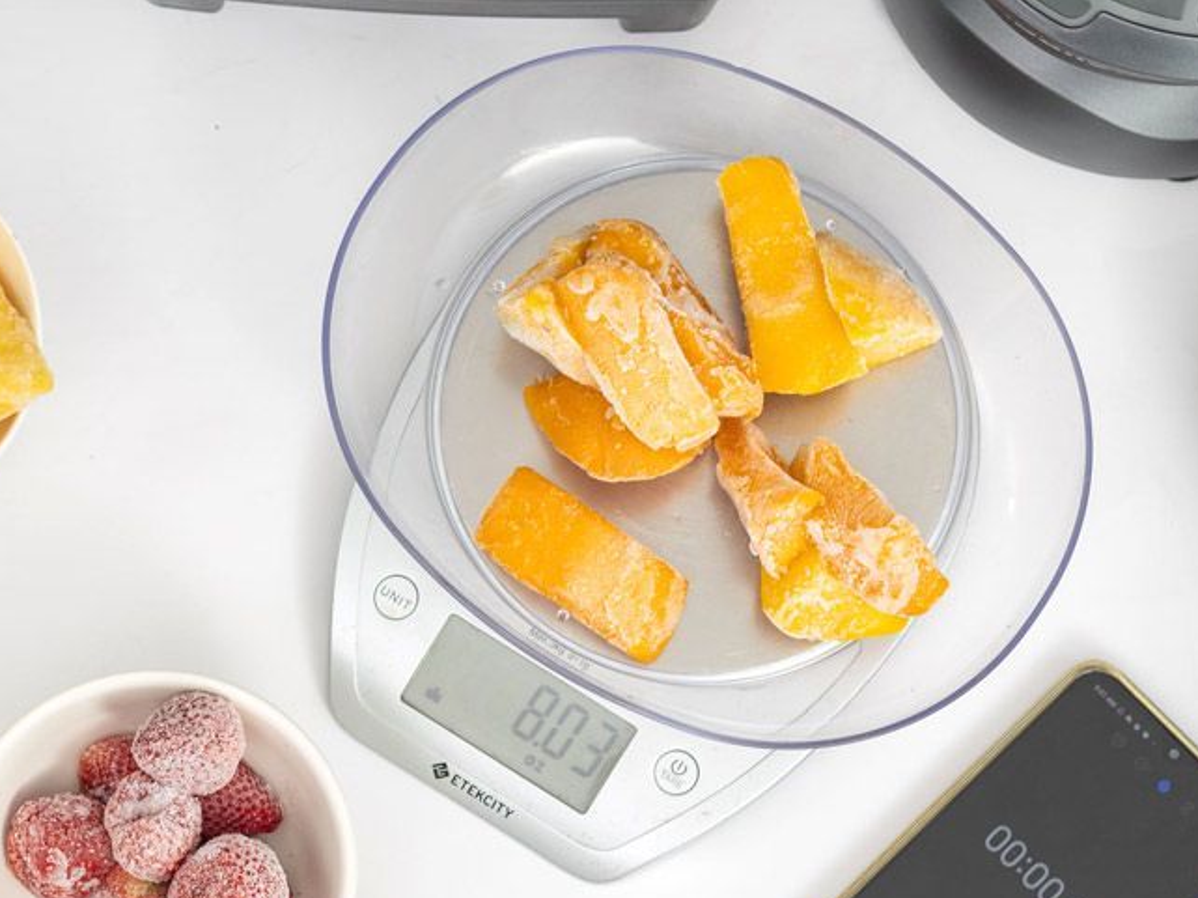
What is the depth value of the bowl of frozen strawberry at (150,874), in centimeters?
72.8 centimeters.
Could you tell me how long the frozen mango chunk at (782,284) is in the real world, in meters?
0.069 meters.
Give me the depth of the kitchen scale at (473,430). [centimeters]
77.3 centimeters.
